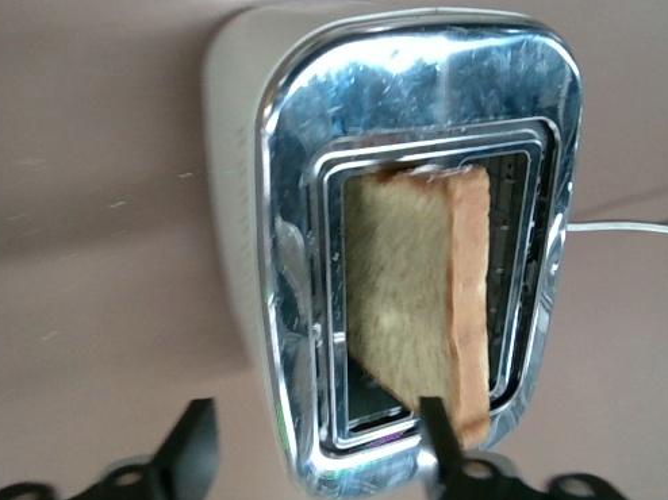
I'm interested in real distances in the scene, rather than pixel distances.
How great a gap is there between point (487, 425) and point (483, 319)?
0.160ft

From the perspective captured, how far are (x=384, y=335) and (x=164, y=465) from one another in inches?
4.74

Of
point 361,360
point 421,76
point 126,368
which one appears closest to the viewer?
point 421,76

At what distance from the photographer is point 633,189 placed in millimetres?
513

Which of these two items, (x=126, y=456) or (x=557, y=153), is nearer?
(x=557, y=153)

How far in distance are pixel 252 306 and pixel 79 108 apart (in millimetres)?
182

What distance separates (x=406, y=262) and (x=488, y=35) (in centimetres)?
9.3

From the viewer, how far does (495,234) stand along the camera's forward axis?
0.25 m

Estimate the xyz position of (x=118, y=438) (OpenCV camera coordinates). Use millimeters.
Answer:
(-175, 153, 434)

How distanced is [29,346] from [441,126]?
331 millimetres

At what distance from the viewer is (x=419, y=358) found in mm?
210

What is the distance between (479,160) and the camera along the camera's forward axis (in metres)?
0.23

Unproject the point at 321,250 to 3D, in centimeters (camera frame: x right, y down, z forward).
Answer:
(-0.5, 0.0, 20.9)

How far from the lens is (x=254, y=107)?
187 millimetres

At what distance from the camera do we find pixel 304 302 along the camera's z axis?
0.715ft

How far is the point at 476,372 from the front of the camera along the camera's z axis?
0.655 ft

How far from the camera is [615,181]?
500mm

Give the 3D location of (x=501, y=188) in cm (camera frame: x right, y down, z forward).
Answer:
(7.6, -2.8, 23.5)

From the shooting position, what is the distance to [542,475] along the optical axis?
0.68m

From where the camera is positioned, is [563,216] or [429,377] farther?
[563,216]

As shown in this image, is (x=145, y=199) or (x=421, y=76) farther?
(x=145, y=199)

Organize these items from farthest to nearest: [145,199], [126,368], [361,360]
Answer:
1. [126,368]
2. [145,199]
3. [361,360]

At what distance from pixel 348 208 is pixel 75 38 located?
0.681 ft
